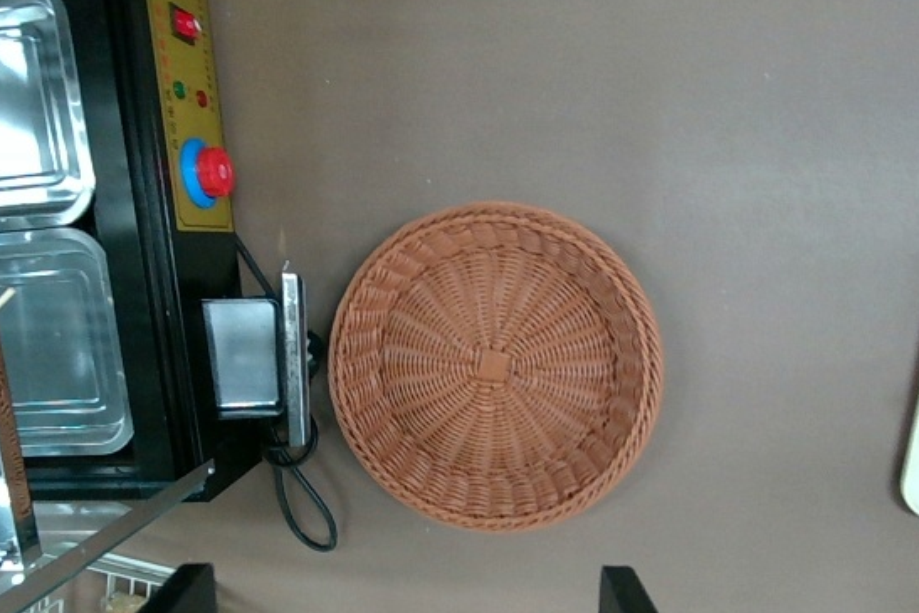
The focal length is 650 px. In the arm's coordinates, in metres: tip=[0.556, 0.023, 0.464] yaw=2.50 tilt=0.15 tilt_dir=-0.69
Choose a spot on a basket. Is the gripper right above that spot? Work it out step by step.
Basket: pixel (494, 366)
Spot straight below the gripper: (515, 347)
Gap right in the picture ≈ -0.019 m
Gap up in the picture ≈ -0.018 m
Picture right, in the arm's axes = (cos(yaw), sin(yaw)) = (cos(2.50), sin(2.50)) = (-0.801, 0.598)
Picture up, in the arm's axes = (-sin(yaw), cos(yaw)) = (-0.598, -0.801)
Move = gap right × picture right + gap up × picture up = -0.019 × (-0.801, 0.598) + (-0.018) × (-0.598, -0.801) = (0.026, 0.003) m
Target = tip + move = (0.556, 0.023) + (0.026, 0.003) = (0.582, 0.026) m
Distance to move = √(0.026² + 0.003²) = 0.026 m
Lined up (within 0.02 m)? 0.026 ≥ 0.02, so no
